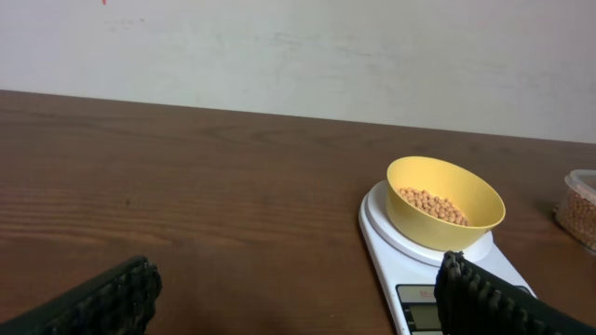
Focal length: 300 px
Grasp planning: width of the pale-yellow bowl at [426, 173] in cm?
11.0 cm.
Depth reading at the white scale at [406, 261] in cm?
29.7 cm.
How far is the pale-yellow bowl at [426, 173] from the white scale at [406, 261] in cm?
12.0 cm.
